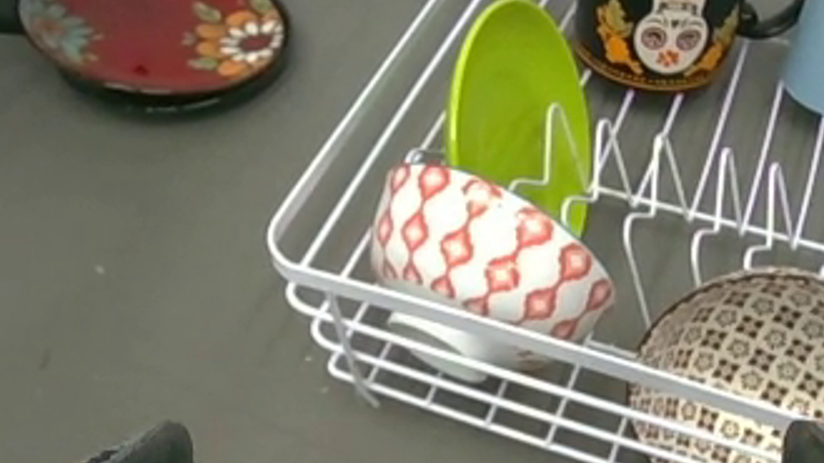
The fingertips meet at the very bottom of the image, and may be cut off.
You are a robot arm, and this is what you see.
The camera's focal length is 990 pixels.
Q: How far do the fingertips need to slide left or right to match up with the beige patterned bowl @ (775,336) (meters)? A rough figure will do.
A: Right 0.11 m.
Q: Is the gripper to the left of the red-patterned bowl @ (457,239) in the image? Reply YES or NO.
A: NO.
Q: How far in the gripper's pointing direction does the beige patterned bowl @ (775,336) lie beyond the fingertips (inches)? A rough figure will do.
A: About 6 in.
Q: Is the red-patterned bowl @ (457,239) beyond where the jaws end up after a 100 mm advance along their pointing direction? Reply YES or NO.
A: YES.
